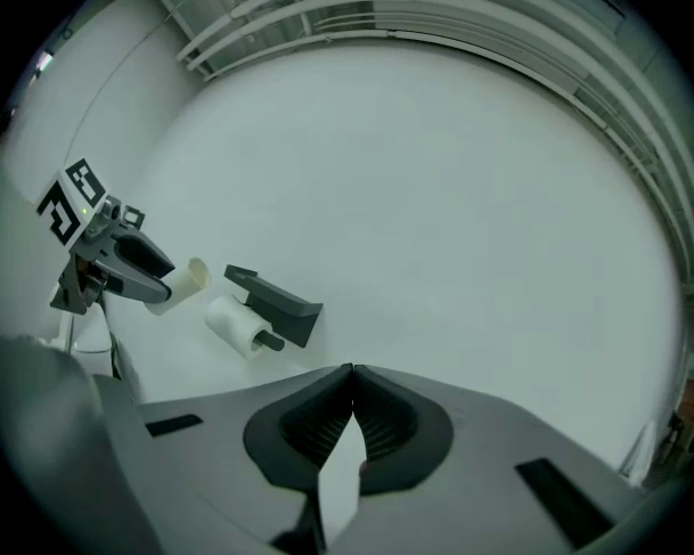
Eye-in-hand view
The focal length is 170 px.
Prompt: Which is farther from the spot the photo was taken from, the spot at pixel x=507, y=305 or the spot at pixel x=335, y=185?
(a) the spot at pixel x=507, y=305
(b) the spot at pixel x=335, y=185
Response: b

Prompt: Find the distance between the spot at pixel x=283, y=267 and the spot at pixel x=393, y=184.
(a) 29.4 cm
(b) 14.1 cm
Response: a

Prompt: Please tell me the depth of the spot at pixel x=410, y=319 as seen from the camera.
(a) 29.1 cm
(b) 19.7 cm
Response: a

